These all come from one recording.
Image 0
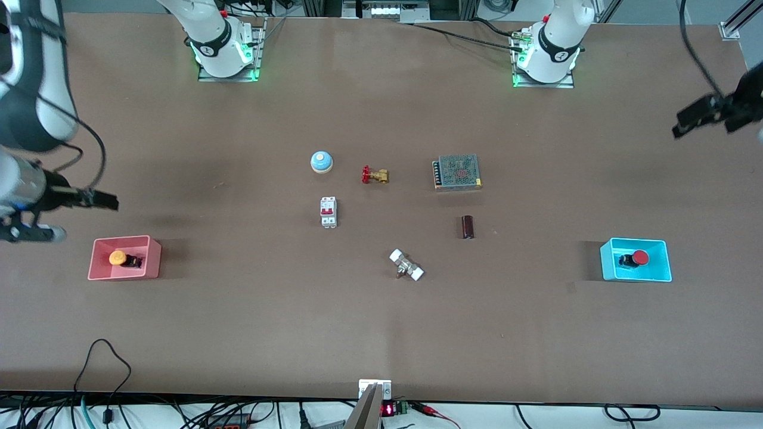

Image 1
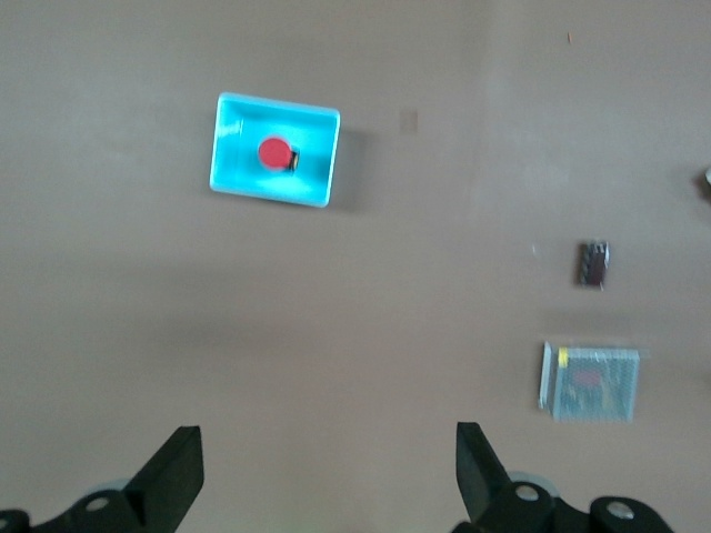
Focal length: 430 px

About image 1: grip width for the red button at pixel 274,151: 3.7 centimeters
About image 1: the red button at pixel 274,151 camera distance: 49.7 centimeters
